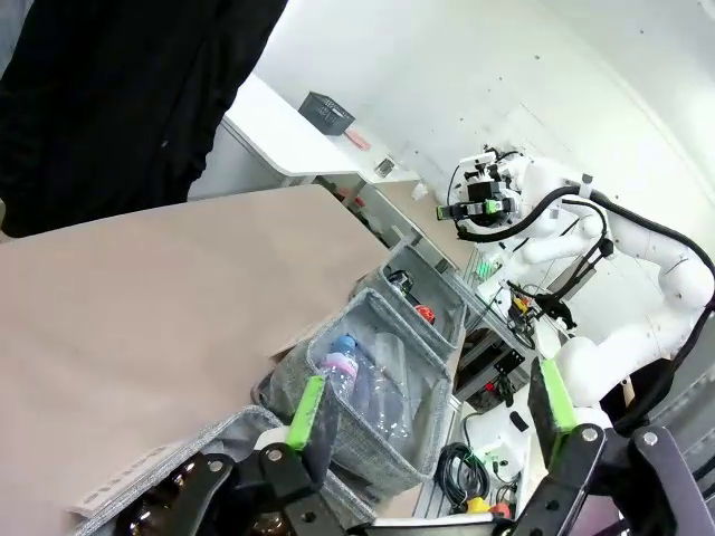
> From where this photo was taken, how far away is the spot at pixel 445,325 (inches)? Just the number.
37.9
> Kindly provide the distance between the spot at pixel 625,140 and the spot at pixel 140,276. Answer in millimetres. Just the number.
3526
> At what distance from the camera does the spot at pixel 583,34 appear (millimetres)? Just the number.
2559
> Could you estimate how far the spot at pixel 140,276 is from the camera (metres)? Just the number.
0.475
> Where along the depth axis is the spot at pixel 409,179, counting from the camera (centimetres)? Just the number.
246.0
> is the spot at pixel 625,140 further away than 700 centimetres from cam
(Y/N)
N
